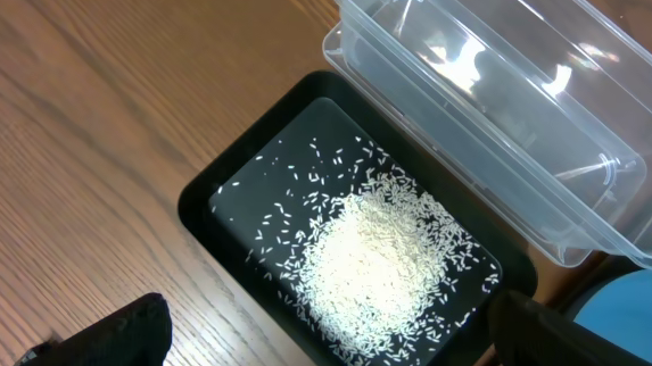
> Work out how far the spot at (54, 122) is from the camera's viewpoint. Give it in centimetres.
Looks like 35.1 centimetres.
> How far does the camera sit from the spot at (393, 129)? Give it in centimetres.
It's roughly 35.1 centimetres from the lens.
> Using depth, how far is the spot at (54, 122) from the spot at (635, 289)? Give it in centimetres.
Just about 57.4 centimetres.
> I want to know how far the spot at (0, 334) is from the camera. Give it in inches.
Roughly 12.6 inches from the viewpoint.
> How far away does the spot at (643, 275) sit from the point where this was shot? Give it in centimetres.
About 34.3 centimetres.
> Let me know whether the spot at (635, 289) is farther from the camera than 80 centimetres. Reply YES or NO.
NO
